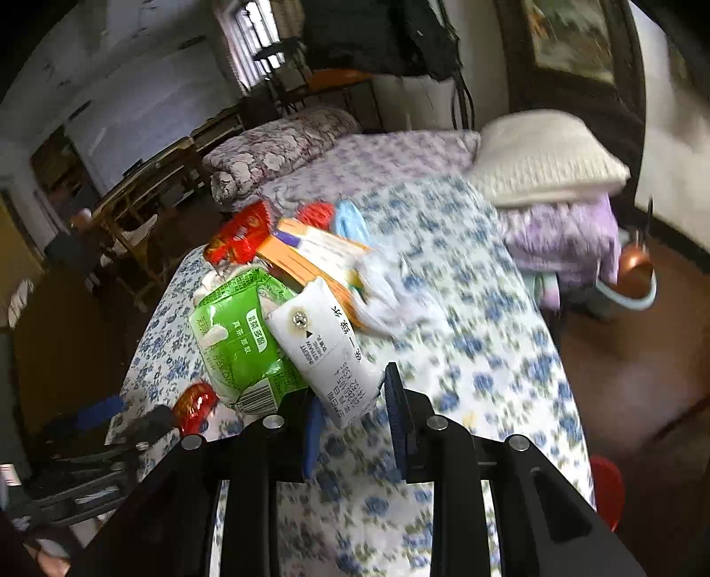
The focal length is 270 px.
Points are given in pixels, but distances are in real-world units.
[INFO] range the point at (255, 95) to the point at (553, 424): 330 centimeters
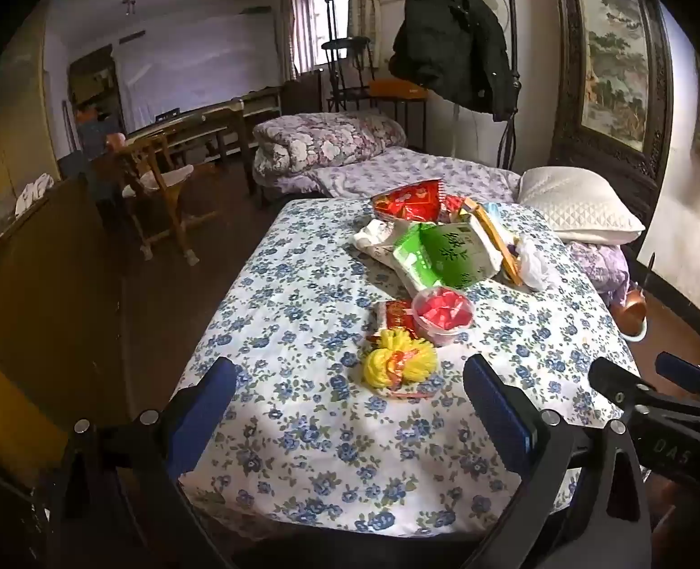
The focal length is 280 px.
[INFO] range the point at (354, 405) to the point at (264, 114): 369 centimeters
